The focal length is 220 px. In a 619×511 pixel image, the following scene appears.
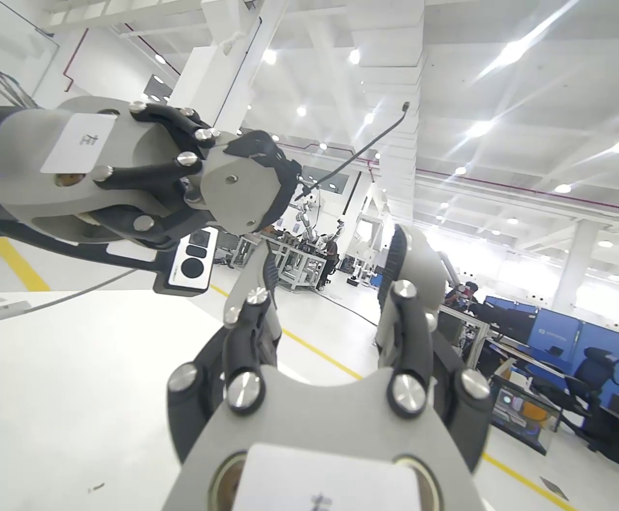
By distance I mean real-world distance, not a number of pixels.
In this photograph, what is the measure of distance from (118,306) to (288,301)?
3067mm

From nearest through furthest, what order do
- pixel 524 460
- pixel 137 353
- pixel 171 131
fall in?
pixel 171 131
pixel 137 353
pixel 524 460

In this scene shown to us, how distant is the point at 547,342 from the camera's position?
8.377ft

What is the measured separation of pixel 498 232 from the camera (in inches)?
242.76

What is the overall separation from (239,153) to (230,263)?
4.476 m

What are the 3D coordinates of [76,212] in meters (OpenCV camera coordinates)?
(-0.109, -0.011, 0.093)

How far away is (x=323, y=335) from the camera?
273.3 cm

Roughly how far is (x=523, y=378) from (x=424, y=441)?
3.569 metres

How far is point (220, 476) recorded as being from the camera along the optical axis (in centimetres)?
4.6

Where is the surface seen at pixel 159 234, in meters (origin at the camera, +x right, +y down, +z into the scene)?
(-0.079, -0.002, 0.101)

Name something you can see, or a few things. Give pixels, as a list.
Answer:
- zip tie [364, 150]

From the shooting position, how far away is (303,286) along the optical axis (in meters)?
4.861

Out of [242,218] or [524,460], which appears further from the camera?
[524,460]

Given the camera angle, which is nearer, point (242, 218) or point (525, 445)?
point (242, 218)

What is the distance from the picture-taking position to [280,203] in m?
0.133

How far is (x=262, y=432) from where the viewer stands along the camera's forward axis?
0.049m

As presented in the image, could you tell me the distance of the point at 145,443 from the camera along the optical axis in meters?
0.285

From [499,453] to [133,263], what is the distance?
2.770m
